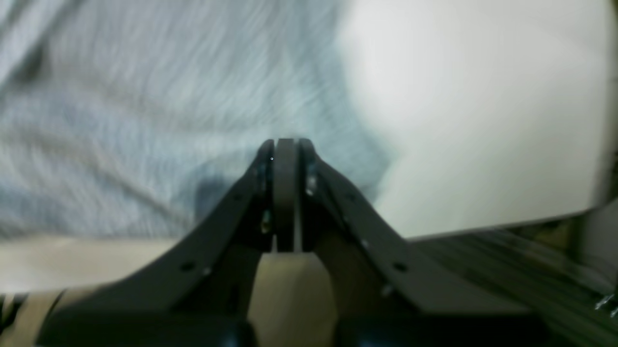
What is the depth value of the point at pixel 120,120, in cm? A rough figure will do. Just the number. 13
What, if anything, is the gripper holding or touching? Nothing clearly held; contact with the cloth is unclear.
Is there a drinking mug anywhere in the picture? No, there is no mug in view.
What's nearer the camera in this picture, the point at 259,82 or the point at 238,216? point at 238,216
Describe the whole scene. A wrinkled grey-blue cloth lies on a white surface, covering much of its left and middle. A black gripper reaches in from the bottom of the picture, with its tips in front of the cloth. The image is blurry, and the area beyond the surface's edge is darker, mostly brownish.
